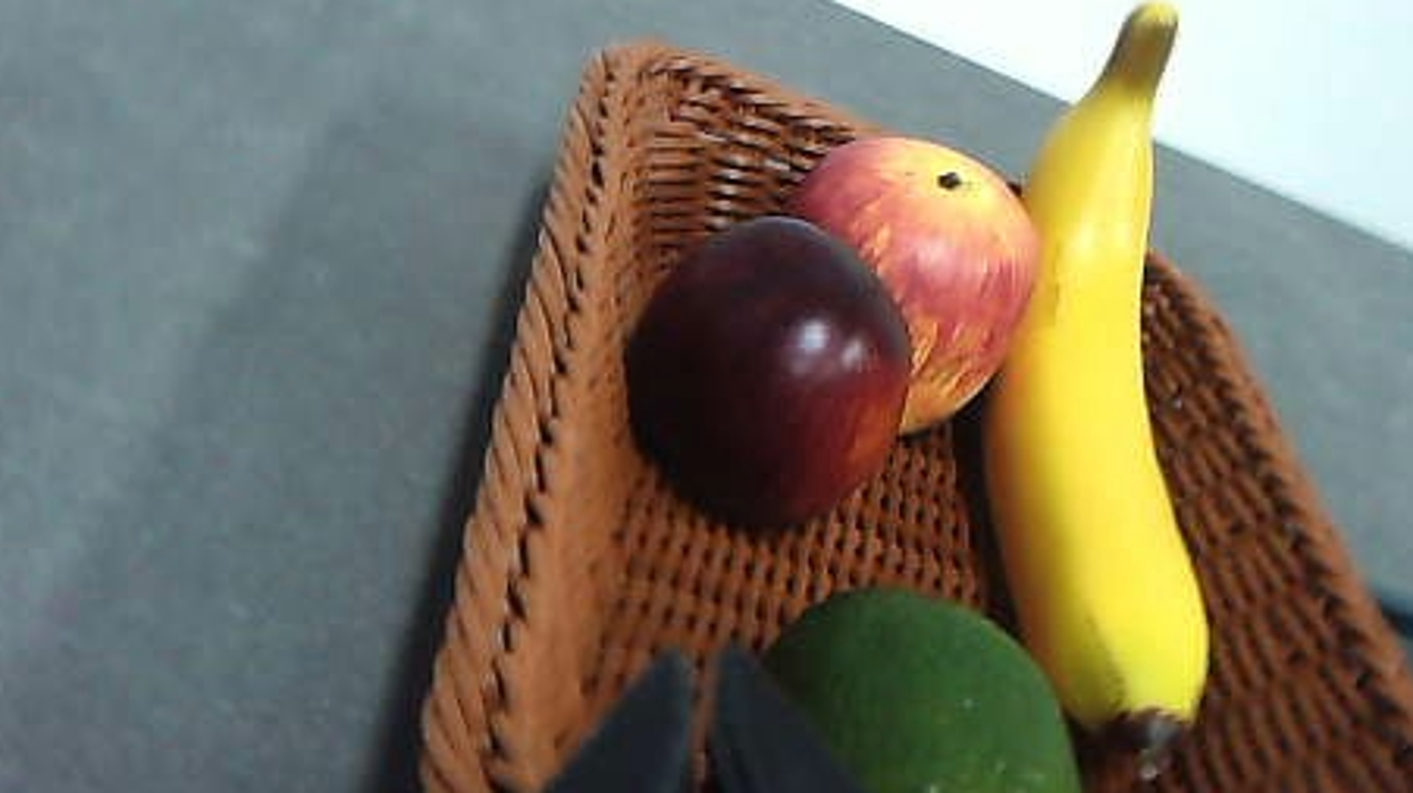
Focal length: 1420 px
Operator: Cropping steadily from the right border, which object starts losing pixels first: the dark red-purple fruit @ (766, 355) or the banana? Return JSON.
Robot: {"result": "the banana"}
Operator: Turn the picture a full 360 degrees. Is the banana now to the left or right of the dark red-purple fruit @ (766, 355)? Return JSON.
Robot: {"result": "right"}
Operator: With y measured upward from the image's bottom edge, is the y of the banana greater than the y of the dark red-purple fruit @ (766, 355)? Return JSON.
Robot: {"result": "no"}
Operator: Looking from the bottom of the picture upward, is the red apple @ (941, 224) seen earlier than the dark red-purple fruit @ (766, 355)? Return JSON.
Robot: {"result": "no"}
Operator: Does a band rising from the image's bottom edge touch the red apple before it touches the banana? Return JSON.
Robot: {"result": "no"}
